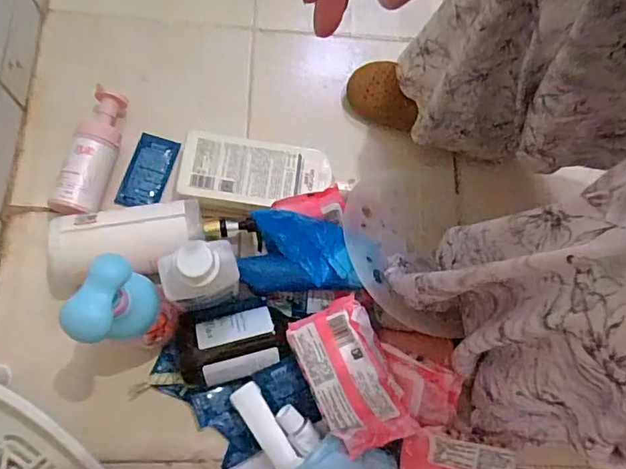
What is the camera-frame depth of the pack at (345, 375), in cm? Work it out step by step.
Opposite edges: (320, 311), (382, 447)
True size parallel to the image plane ≈ 16.1 cm
Apparent size = √((382 − 320)² + (447 − 311)²) = 149 px
Focal length ≈ 500 px
Distance from the camera = focal length × true size ÷ apparent size = 500 × 16.1 ÷ 149 = 54.0 cm
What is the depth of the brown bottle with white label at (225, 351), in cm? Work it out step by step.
Opposite edges: (178, 353), (287, 340)
True size parallel to the image plane ≈ 12.7 cm
Apparent size = √((287 − 178)² + (353 − 340)²) = 110 px
Distance from the camera = focal length × true size ÷ apparent size = 500 × 12.7 ÷ 110 = 57.7 cm
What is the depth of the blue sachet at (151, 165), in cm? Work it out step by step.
Opposite edges: (159, 136), (130, 207)
True size parallel to the image plane ≈ 10.1 cm
Apparent size = √((159 − 130)² + (207 − 136)²) = 77 px
Distance from the camera = focal length × true size ÷ apparent size = 500 × 10.1 ÷ 77 = 65.6 cm
